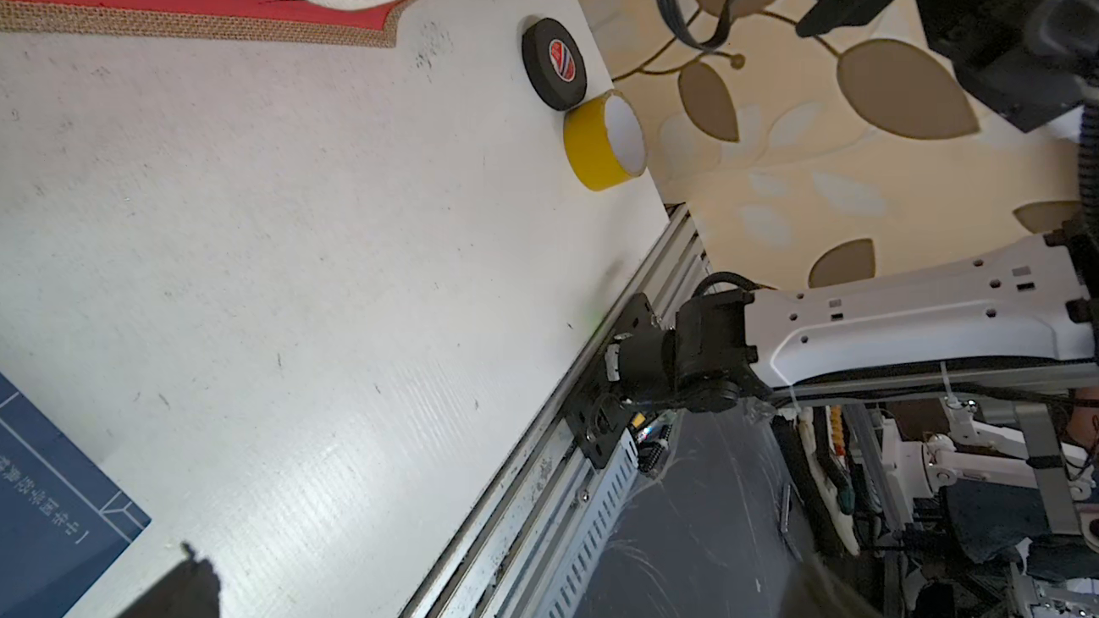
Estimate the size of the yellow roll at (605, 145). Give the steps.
True size: about 8.4 cm
Edge pixels: (588, 102), (620, 183)
Size in pixels = sqrt((620 - 588)^2 + (183 - 102)^2) = 87 px
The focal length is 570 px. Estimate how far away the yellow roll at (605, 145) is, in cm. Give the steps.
Depth = focal length * true size / size in pixels = 570 * 8.4 / 87 = 55.0 cm
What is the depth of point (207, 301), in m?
0.301
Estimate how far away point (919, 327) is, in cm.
37.1
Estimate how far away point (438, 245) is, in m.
0.431
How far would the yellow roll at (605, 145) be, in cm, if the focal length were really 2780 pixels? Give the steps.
Depth = focal length * true size / size in pixels = 2780 * 8.4 / 87 = 268.4 cm
